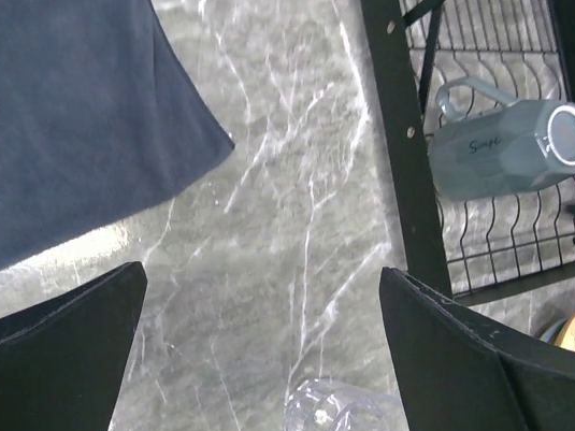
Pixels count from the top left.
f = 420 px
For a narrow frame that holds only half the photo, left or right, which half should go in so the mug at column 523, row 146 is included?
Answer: right
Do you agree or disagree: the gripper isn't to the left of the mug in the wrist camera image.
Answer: disagree
